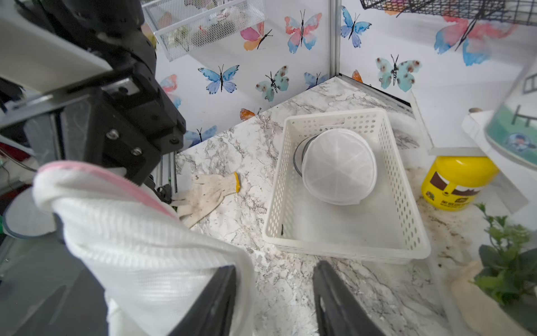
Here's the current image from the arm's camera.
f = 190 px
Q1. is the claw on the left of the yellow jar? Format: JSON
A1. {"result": true}

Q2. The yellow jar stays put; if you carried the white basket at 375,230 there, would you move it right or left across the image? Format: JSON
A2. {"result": "right"}

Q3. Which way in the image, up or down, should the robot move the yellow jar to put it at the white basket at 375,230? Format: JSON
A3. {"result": "down"}

